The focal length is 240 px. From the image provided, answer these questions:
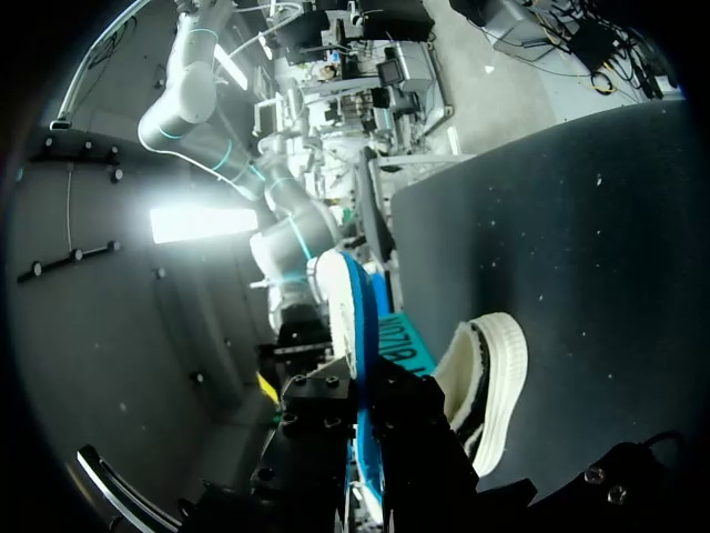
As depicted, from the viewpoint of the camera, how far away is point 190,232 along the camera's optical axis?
1.714 metres

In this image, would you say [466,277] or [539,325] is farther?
[466,277]

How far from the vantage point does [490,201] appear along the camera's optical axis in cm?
19.5

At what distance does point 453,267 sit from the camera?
12.73 inches

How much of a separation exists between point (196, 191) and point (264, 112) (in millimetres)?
1763

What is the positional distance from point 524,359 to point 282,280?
0.417 metres

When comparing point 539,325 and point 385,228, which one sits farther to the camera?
point 385,228

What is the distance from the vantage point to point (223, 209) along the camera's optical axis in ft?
7.636

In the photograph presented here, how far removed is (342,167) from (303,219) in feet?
15.118

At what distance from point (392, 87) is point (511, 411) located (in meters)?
2.437

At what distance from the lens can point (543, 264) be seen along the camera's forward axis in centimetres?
13.8

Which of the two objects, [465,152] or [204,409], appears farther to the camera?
[204,409]

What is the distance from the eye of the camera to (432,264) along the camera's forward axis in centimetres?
42.3

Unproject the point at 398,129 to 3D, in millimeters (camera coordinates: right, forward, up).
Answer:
(486, 2657, 1899)

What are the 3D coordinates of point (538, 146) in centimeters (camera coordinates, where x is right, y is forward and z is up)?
(12.3, 11.0, 8.9)

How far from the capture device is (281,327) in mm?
320

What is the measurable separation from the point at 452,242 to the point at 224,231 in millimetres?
2729

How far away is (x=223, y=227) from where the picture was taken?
2332 millimetres

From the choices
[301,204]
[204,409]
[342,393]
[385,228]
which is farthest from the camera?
[204,409]

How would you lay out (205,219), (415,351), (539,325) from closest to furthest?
(539,325) < (415,351) < (205,219)

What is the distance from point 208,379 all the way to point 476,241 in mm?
3724

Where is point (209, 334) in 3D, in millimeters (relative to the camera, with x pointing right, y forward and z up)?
(-2073, 2616, -833)

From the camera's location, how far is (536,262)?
0.478ft
